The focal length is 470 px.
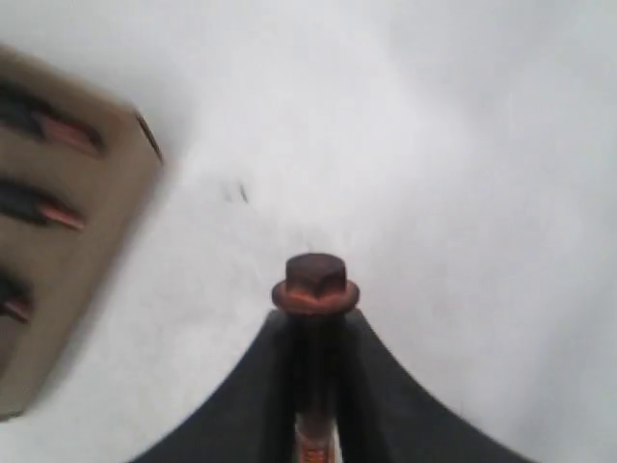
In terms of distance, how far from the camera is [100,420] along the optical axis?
22.7 centimetres

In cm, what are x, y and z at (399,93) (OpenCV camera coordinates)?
(4.4, -5.7, 23.0)

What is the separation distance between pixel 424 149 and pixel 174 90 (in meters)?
0.124

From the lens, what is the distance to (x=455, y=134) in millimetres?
230

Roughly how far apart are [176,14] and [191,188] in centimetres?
8.6

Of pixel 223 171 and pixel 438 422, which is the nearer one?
pixel 438 422

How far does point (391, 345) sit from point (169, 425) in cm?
11.3

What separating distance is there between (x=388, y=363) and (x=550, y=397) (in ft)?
0.612

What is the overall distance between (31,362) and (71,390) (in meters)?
0.024

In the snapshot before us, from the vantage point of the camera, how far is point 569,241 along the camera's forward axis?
0.233 m

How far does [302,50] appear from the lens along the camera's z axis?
233 millimetres

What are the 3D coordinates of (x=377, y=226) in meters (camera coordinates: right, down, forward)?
(0.033, 0.007, 0.232)

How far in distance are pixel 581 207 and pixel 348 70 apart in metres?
0.131

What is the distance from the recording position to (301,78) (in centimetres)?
23.1

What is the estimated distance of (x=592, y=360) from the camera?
0.764 feet

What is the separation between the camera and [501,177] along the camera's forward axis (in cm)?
23.1

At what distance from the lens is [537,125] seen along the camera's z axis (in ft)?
0.757

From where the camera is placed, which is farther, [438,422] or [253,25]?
[253,25]

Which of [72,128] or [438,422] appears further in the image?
[72,128]

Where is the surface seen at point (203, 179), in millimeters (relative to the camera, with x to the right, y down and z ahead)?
(-51, -15, 229)

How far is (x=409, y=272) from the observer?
23.2 centimetres
